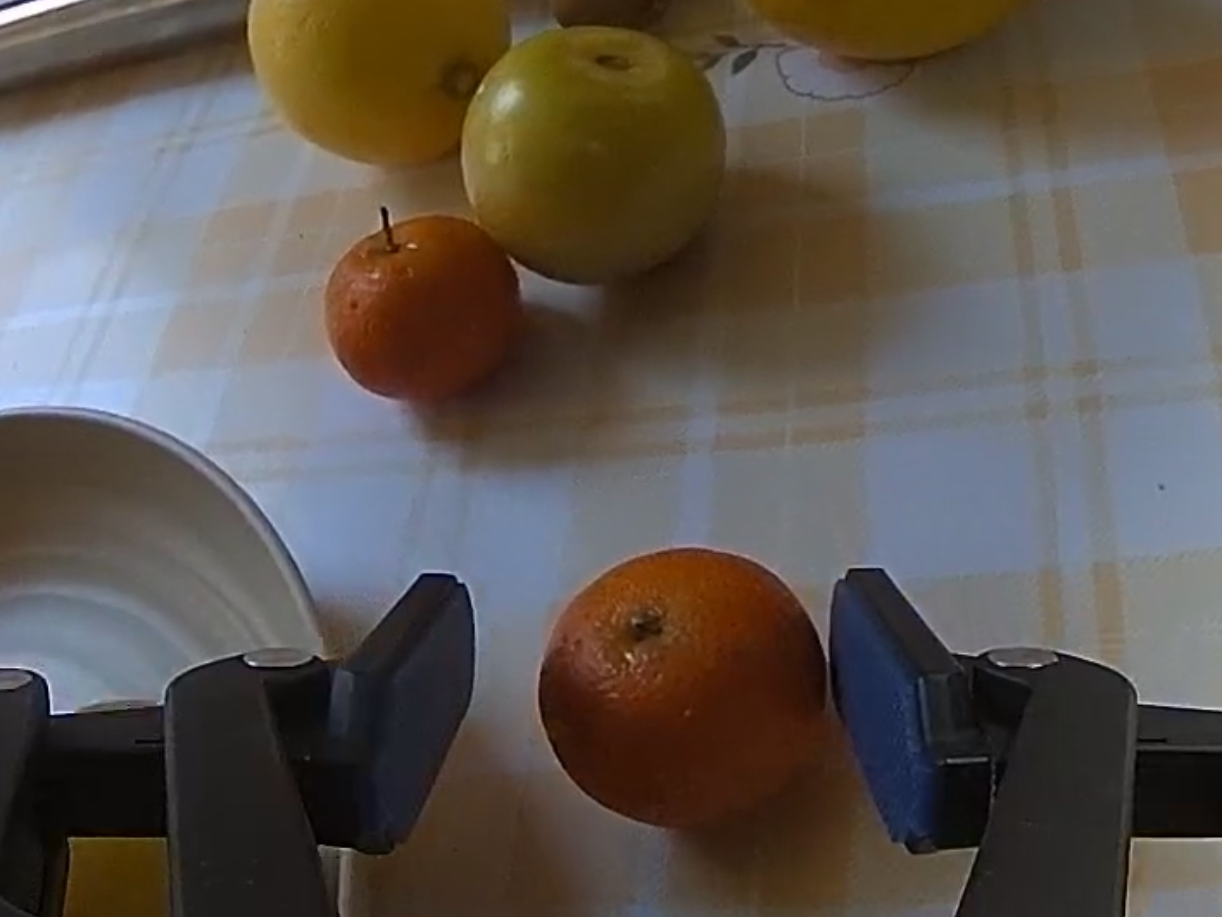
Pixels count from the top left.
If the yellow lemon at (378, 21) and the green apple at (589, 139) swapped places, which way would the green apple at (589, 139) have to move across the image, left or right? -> left
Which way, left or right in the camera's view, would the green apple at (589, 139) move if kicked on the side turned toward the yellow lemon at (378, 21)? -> right
